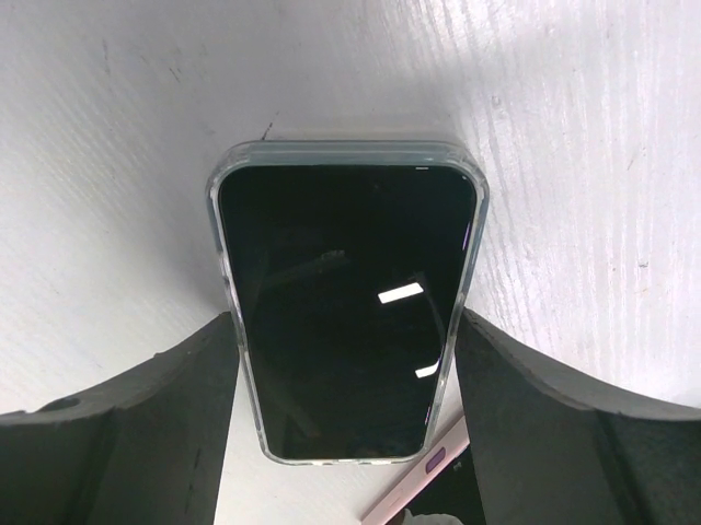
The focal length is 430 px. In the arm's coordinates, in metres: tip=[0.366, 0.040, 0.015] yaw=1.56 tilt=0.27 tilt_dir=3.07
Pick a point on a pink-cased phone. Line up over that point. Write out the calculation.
Pink-cased phone: at (449, 447)
Spot straight below the gripper: (347, 318)
Offset right in the image ≈ 0.045 m
Offset up in the image ≈ -0.077 m
Image right, in the arm's axes = (cos(yaw), sin(yaw)) = (cos(1.56), sin(1.56)) = (0.011, 1.000)
Image up, in the arm's axes = (-sin(yaw), cos(yaw)) = (-1.000, 0.011)
Move = offset right × image right + offset up × image up = 0.045 × (0.011, 1.000) + (-0.077) × (-1.000, 0.011) = (0.077, 0.044) m
Goal = tip + move = (0.366, 0.040) + (0.077, 0.044) = (0.443, 0.084) m
Length of the move = √(0.077² + 0.044²) = 0.089 m
Lined up to begin with (within 0.02 m)? 0.089 ≥ 0.02, so no
